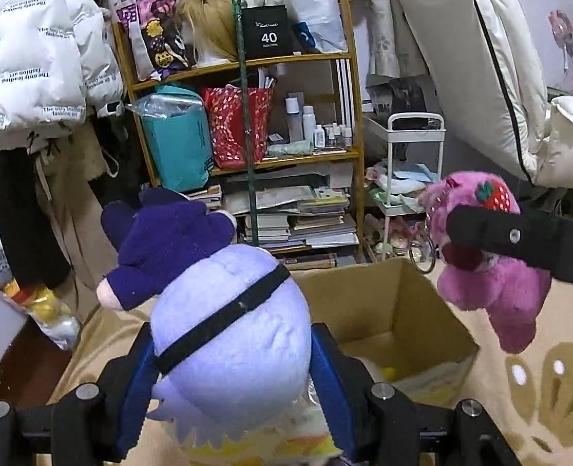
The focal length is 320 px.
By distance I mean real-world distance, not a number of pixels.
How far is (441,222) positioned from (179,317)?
12.3 cm

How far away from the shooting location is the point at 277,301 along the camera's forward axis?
0.10 metres

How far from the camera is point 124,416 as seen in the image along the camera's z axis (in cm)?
6.2

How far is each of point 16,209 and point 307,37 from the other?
98.8 cm

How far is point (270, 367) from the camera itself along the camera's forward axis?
3.62 inches

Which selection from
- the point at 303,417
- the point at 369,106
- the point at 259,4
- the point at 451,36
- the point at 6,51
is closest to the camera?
the point at 303,417

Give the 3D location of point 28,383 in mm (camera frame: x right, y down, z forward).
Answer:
(-891, 535, 746)

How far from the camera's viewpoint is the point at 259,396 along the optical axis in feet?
0.30

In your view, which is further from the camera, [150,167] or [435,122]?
[150,167]

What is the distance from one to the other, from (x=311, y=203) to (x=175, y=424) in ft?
3.34

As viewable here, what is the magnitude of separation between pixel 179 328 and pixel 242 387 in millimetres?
27

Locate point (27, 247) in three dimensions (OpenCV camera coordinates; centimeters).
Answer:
(-72.4, 3.3, 67.5)

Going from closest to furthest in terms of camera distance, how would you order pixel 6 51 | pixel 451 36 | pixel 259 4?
pixel 6 51
pixel 451 36
pixel 259 4

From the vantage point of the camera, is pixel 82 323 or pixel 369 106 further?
pixel 369 106

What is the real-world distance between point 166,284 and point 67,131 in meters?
0.90

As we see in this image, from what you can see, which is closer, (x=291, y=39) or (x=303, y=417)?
(x=303, y=417)

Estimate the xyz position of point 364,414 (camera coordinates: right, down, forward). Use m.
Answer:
(0.022, 0.046, 0.070)

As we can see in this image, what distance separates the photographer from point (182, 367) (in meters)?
0.09

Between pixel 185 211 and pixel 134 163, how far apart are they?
3.367 ft

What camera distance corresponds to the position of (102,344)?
15.47 inches

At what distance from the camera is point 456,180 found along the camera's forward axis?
0.471 feet

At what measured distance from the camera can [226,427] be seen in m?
0.09

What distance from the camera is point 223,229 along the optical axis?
0.413ft
